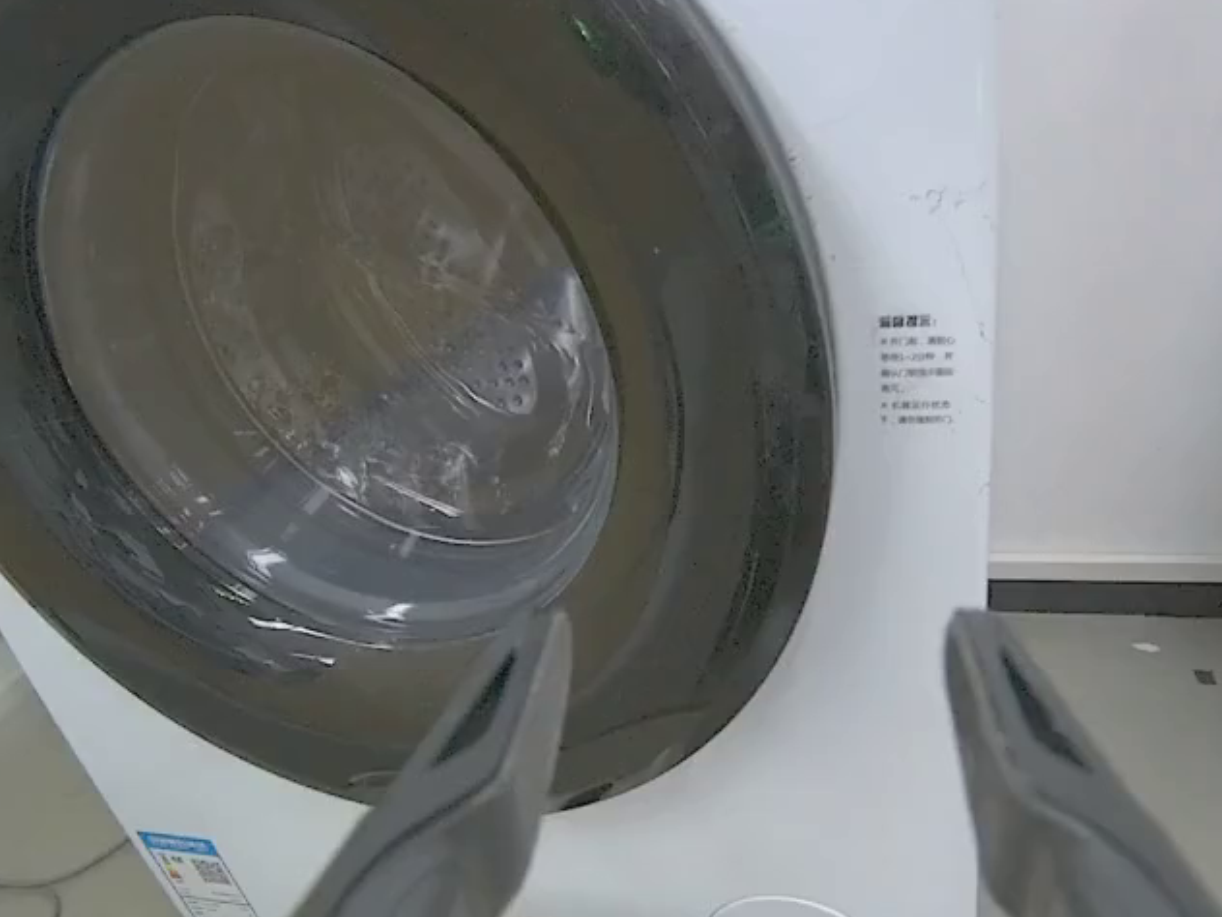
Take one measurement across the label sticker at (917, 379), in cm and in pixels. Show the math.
Real size ≈ 4.4 cm
Edge pixels: (915, 314), (919, 426)
Apparent size = √((919 − 915)² + (426 − 314)²) = 112 px
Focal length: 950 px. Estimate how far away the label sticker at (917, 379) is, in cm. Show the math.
Distance from the camera = focal length × real size ÷ apparent size = 950 × 4.4 ÷ 112 = 37.3 cm
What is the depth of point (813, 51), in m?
0.324
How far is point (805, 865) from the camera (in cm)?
55.1
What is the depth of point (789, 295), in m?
0.330
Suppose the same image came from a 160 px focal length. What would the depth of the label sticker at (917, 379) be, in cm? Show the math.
Distance from the camera = focal length × real size ÷ apparent size = 160 × 4.4 ÷ 112 = 6.3 cm
